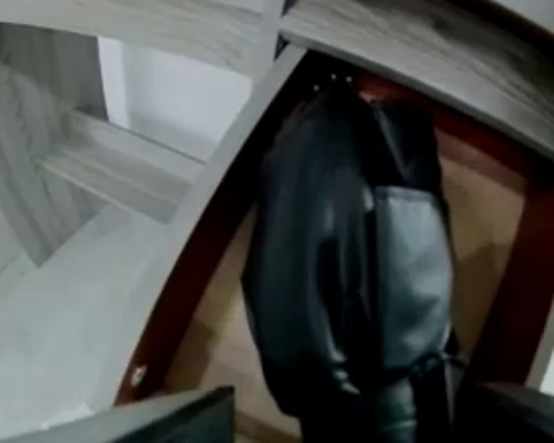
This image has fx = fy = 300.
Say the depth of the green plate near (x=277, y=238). Not in view
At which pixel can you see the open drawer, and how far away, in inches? (x=510, y=231), 7.3 in
